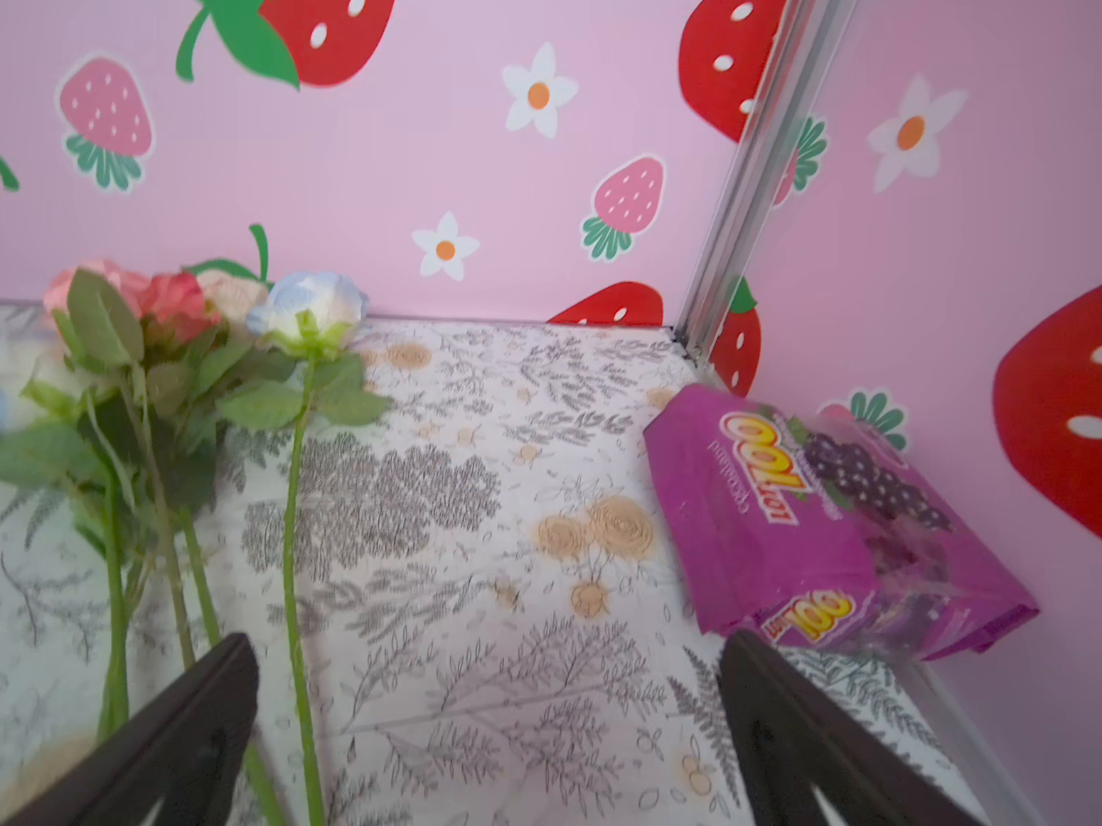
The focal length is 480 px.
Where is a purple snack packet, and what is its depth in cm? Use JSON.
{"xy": [827, 554], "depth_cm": 22.5}
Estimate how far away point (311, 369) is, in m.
0.355
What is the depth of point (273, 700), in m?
0.213
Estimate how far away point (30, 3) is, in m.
0.343
